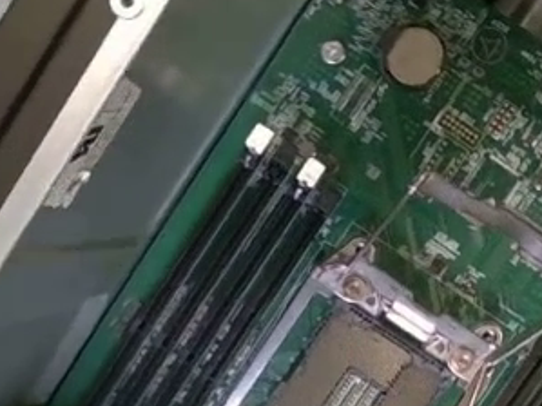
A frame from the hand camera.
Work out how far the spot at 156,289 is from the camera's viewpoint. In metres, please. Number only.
0.259
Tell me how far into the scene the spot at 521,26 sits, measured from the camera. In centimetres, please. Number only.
25.5
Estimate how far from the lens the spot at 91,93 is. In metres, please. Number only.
0.108
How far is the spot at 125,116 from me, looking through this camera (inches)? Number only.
6.2
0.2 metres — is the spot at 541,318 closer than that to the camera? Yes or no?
No
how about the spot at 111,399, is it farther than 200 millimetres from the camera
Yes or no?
Yes
